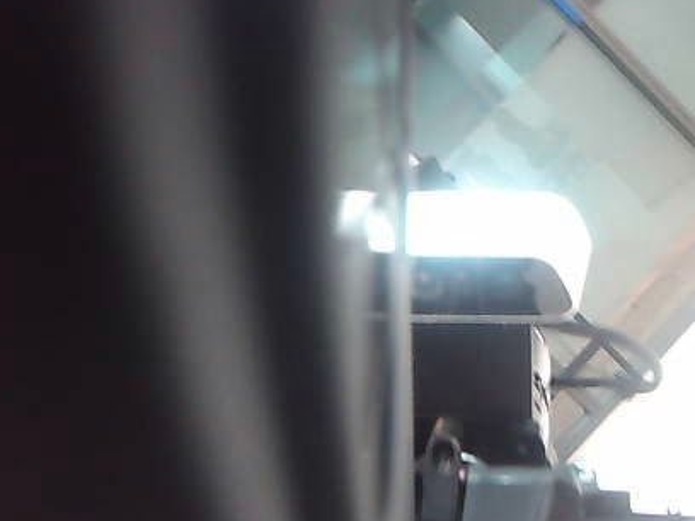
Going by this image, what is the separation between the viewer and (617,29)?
7.902ft

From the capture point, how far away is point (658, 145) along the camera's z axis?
237.6cm

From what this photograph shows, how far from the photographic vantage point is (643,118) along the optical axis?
2.385 meters

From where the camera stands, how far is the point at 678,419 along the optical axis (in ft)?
2.533

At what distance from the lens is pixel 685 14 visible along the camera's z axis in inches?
95.08

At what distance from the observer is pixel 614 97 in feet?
7.842

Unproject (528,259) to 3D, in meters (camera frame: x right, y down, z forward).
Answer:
(0.047, 0.000, 0.199)

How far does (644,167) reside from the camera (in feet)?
7.776

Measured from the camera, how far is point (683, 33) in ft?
7.918

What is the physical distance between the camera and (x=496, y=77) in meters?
2.380
